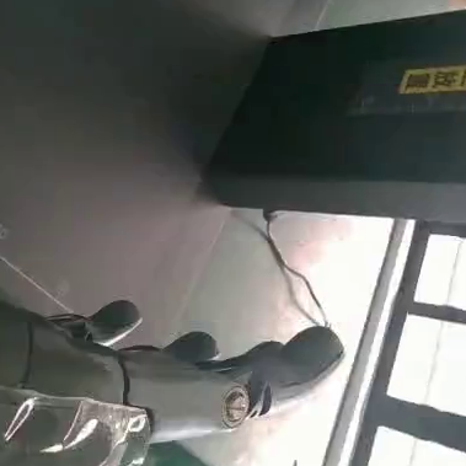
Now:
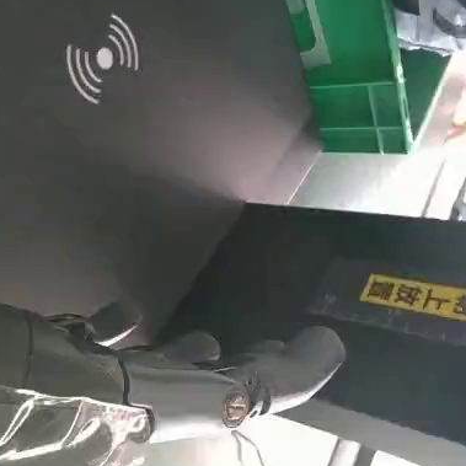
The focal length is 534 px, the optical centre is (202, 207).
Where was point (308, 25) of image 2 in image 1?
out of view
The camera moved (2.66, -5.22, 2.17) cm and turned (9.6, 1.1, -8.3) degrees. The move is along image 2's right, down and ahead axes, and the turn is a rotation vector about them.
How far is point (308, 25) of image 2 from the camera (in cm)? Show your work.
Same point in image 1: out of view, so can't triangulate
Estimated depth ≈ 48.1 cm
